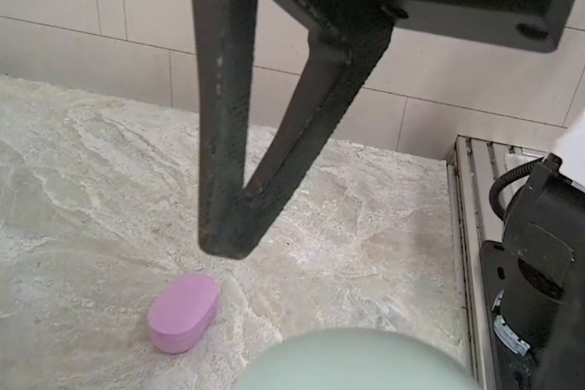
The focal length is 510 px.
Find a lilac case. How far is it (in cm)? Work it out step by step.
Position in the image: (184, 312)
Endpoints: (159, 294), (206, 330)
Size in the image = √((206 - 159)² + (330 - 294)²) = 59 px
Real size ≈ 4.6 cm
Distance = focal length · real size / size in the image = 510 · 4.6 / 59 = 39.8 cm
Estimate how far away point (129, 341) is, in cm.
36.9
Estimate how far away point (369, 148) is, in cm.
65.8
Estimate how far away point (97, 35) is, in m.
0.69
